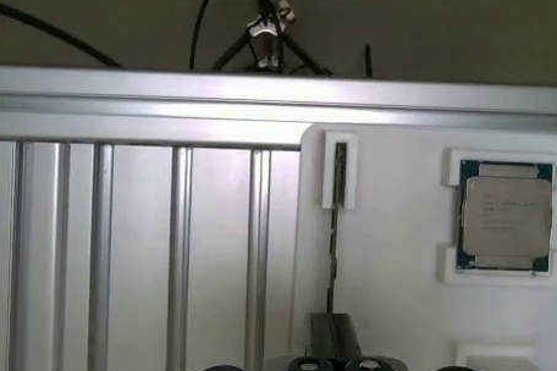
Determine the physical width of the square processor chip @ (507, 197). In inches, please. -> 1.7 in.
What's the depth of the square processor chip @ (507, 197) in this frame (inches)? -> 8.8 in.
